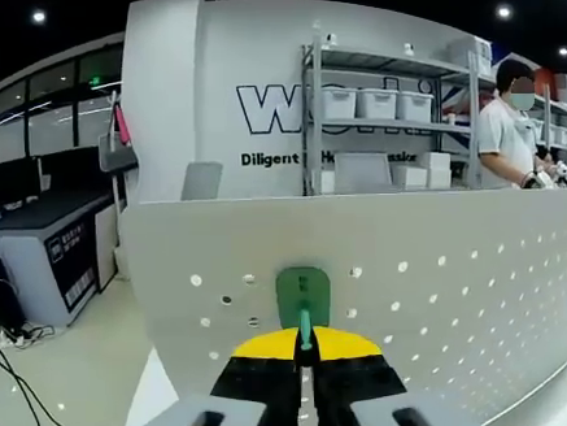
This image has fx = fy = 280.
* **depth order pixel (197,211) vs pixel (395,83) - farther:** Pixel (395,83).
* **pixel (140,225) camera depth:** 114 millimetres.
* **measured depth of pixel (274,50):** 2238 millimetres.
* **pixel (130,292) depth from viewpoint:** 1957 millimetres.
